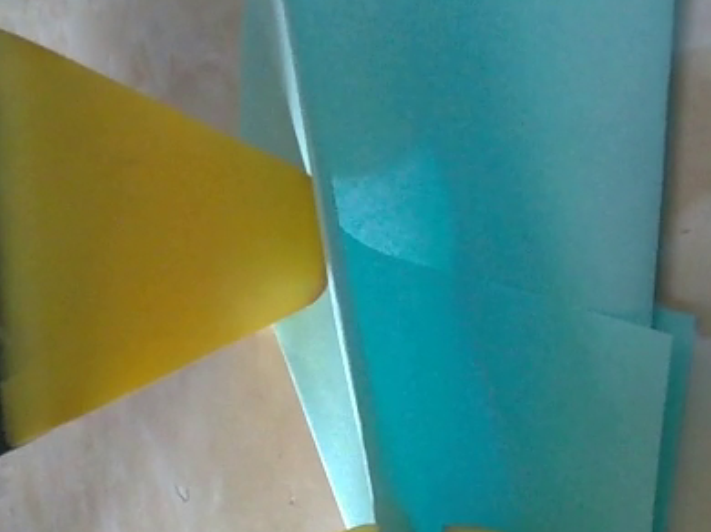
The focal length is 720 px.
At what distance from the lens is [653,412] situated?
0.077 metres

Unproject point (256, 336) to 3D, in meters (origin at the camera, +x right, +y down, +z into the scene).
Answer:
(-0.020, 0.014, 0.147)

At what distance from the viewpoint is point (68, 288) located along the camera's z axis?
0.210 feet

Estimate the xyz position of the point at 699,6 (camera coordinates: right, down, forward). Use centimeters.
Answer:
(3.7, -2.8, 7.5)

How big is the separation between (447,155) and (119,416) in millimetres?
142

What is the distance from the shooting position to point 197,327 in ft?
0.240

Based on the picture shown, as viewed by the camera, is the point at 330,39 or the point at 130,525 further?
the point at 130,525

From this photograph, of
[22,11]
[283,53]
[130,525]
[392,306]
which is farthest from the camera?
[22,11]

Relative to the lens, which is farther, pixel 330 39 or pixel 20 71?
pixel 330 39

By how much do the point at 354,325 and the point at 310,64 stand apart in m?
0.049

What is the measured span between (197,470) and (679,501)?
11.7cm

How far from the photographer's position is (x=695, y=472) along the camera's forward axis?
7.4 centimetres

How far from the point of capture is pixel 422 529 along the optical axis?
97mm

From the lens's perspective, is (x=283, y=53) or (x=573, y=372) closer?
(x=573, y=372)

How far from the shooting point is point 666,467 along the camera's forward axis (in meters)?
0.076

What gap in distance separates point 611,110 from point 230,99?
9.6 centimetres

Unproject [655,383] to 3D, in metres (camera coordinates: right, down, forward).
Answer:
(0.033, 0.013, 0.077)

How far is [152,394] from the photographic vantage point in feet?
0.616

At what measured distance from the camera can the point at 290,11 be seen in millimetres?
137

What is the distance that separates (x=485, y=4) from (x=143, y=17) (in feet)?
0.419

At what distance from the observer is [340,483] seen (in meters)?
0.124

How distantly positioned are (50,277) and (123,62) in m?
0.161

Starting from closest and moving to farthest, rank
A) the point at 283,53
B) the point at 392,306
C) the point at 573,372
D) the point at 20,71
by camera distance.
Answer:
the point at 20,71, the point at 573,372, the point at 392,306, the point at 283,53
